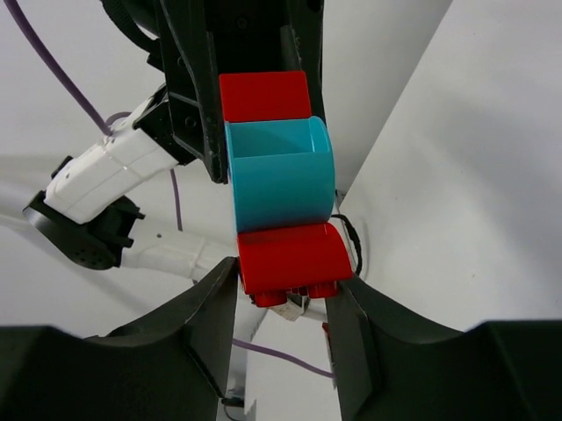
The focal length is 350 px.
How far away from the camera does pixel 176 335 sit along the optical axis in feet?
0.229

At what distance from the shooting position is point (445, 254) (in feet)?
1.303

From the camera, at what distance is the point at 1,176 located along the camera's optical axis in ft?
2.627

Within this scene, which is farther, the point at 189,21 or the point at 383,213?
the point at 383,213

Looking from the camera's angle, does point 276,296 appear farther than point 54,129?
No

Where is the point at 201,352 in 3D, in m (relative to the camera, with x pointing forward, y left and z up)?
(0.086, 0.022, -0.035)

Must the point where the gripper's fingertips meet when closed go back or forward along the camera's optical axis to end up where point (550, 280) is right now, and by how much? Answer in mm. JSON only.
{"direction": "forward", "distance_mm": 126}

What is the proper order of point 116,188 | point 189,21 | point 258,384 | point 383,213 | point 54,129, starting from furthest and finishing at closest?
point 258,384 → point 54,129 → point 383,213 → point 116,188 → point 189,21

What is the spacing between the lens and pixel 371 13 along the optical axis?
0.645 m

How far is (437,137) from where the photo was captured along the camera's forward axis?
19.06 inches

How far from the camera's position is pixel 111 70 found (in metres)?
0.689

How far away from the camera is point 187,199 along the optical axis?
852mm

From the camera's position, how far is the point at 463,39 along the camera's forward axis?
49.7cm

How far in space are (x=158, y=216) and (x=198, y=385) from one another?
0.832 metres

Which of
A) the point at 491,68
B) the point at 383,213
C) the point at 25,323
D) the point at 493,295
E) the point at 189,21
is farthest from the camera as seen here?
the point at 25,323

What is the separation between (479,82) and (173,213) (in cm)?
69.1

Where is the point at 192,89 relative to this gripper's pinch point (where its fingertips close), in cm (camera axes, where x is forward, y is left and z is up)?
(2.5, 4.5, 8.5)

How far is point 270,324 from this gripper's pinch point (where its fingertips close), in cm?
85.0

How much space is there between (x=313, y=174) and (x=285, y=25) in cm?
9.6

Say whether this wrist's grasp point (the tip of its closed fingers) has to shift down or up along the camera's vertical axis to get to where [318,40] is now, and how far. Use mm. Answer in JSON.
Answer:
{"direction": "up", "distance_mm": 97}

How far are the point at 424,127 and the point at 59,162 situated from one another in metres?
0.781

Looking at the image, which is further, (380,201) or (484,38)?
(380,201)

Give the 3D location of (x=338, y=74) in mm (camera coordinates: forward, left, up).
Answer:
(706, -105, 287)

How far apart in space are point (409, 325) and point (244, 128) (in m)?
0.077

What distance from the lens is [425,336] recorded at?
6.6cm

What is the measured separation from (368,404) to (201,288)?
0.057 meters

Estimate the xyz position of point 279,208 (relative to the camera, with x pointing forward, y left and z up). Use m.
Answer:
(0.106, 0.002, 0.002)
